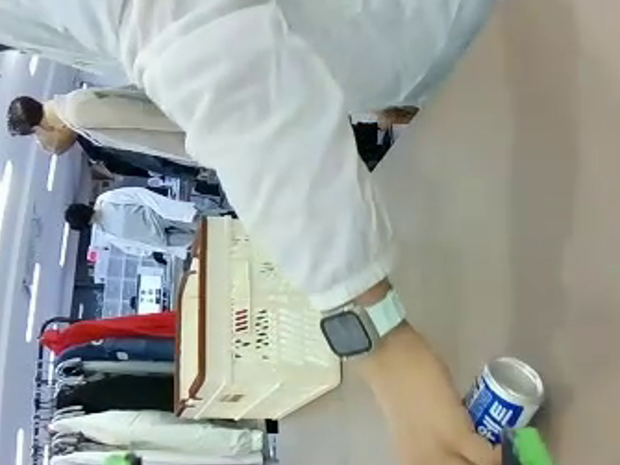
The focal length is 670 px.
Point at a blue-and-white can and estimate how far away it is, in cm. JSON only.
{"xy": [506, 397], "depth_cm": 47.0}
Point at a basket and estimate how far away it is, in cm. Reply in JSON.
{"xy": [258, 360], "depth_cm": 91.2}
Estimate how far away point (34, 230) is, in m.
5.596
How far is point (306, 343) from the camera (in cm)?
94.8
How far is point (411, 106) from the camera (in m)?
0.834
